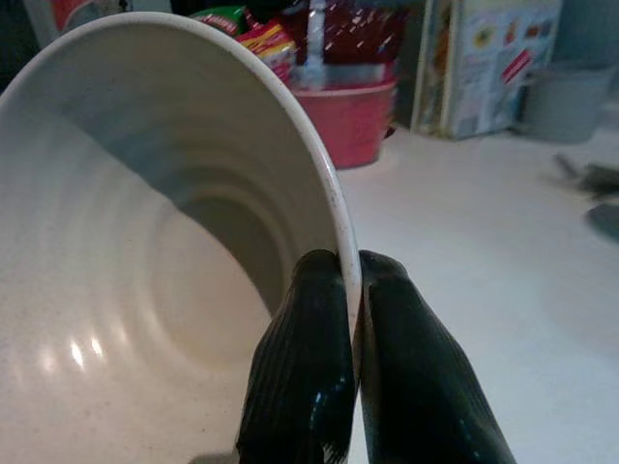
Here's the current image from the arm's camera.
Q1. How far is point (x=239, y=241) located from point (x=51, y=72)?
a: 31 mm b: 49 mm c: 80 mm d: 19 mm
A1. c

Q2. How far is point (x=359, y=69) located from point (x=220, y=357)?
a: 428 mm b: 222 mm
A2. a

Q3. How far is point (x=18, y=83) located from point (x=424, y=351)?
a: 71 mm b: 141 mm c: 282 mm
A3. b

